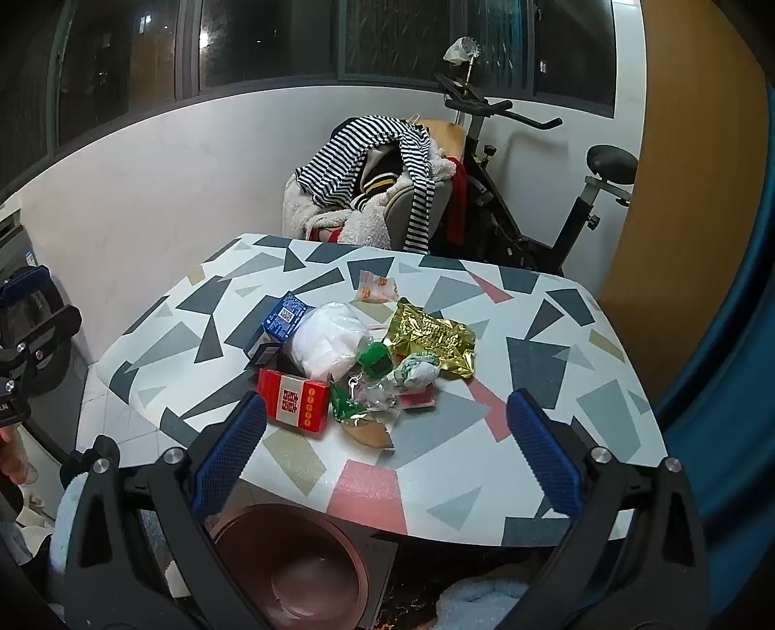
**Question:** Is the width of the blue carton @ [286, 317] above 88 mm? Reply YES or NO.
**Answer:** NO

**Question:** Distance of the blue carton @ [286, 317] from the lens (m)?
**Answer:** 0.390 m

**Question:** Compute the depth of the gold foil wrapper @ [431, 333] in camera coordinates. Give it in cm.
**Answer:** 41.1 cm

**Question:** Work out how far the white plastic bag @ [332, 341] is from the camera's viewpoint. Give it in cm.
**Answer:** 36.0 cm

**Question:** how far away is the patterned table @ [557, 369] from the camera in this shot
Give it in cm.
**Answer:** 40.2 cm

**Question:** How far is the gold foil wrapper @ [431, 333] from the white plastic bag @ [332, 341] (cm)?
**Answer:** 13.9 cm

